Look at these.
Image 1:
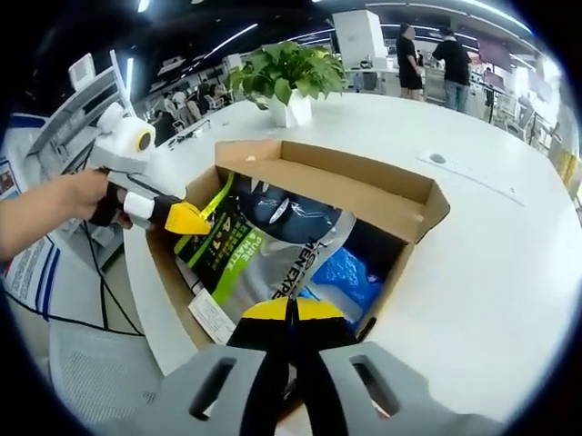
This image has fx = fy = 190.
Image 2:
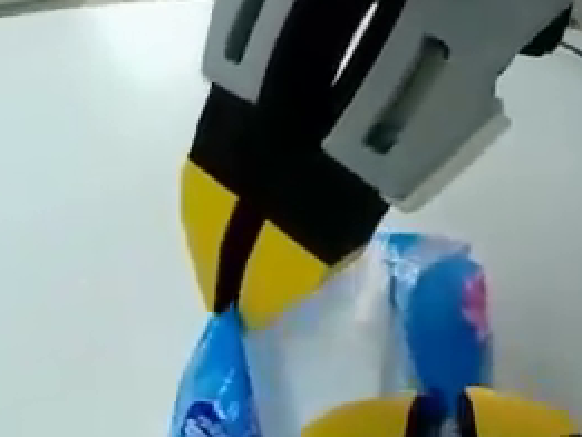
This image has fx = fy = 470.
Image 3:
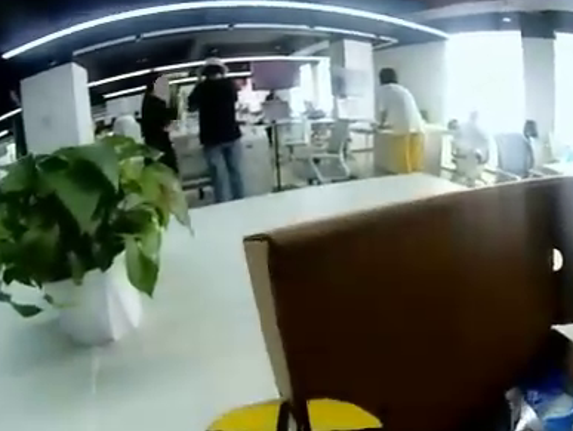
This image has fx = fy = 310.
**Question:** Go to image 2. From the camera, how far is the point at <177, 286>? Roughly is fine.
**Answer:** 23 cm

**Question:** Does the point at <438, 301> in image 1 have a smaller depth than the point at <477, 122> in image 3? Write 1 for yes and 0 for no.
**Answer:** 1

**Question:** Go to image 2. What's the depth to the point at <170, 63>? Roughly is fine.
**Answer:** 40 cm

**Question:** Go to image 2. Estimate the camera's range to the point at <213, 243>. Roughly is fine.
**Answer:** 13 cm

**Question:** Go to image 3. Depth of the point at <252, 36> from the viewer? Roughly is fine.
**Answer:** 525 cm

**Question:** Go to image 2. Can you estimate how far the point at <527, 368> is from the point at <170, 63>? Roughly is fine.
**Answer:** 37 cm

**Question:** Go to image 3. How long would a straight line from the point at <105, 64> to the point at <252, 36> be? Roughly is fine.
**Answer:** 279 cm

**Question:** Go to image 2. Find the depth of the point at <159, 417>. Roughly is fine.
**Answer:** 19 cm

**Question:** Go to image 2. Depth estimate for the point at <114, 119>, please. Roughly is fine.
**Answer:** 35 cm

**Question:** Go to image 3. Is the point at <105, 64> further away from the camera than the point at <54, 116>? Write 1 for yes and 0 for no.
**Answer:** 1

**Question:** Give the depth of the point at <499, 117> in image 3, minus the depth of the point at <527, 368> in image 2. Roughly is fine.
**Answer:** 389 cm

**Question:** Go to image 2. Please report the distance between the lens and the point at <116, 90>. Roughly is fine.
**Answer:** 38 cm

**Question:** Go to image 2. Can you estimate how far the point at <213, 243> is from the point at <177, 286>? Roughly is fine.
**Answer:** 12 cm

